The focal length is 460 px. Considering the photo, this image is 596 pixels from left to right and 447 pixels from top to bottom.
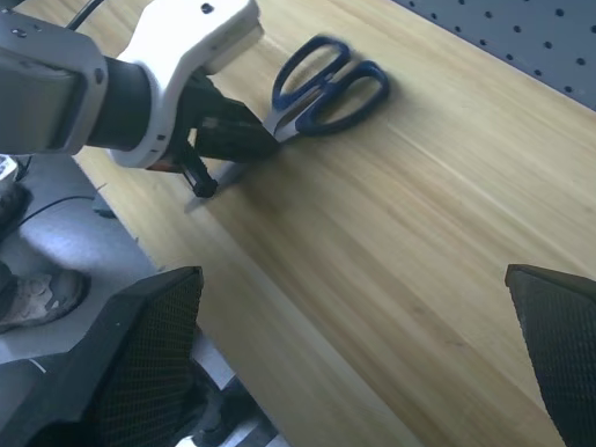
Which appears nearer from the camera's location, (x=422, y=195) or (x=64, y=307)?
(x=422, y=195)

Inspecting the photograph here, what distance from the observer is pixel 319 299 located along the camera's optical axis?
25.5 centimetres

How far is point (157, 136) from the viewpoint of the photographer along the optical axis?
0.788 feet

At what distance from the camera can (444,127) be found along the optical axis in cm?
28.9

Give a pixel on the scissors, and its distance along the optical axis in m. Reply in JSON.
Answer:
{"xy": [325, 81], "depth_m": 0.327}

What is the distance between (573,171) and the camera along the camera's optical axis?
0.258 metres

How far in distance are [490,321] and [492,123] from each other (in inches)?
5.06

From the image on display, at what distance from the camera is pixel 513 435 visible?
0.665 ft

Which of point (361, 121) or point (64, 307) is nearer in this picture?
point (361, 121)

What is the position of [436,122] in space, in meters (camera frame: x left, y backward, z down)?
(-0.091, -0.293, -0.066)

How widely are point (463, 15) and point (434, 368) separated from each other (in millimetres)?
242

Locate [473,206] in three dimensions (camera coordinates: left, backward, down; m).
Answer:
(-0.103, -0.261, -0.010)

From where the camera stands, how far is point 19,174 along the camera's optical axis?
1.175 meters

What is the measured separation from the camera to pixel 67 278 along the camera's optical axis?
95.5 centimetres

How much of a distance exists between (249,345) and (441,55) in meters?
0.237

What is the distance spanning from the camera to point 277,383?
0.240 m

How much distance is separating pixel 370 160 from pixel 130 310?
235 mm

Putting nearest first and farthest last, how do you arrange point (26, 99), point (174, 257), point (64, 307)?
point (26, 99), point (174, 257), point (64, 307)
